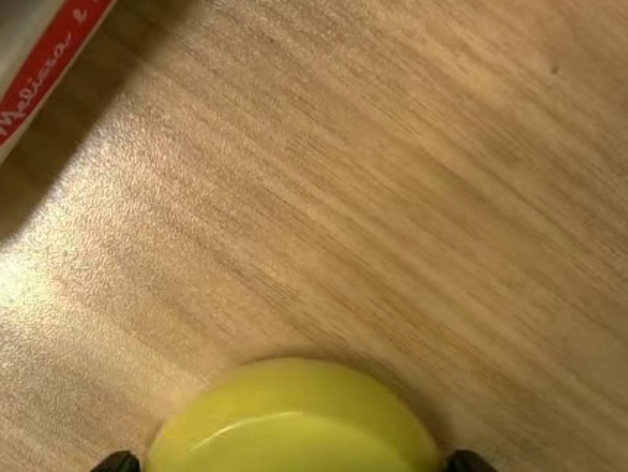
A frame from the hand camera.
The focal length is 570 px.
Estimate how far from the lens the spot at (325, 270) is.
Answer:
3.7 in
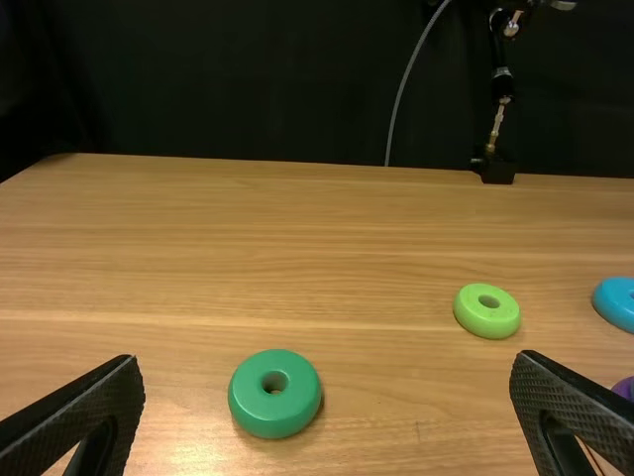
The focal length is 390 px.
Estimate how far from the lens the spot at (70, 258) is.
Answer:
14.5 in
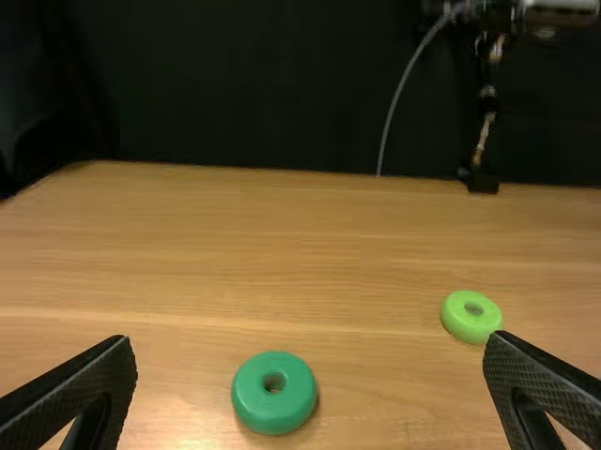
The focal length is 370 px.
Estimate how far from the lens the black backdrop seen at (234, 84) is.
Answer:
25.9 in
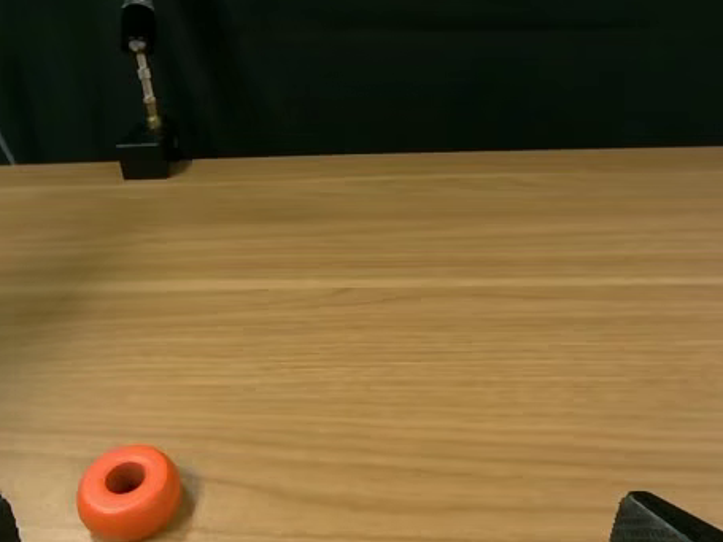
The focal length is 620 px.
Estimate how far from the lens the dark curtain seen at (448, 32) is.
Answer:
26.3 in
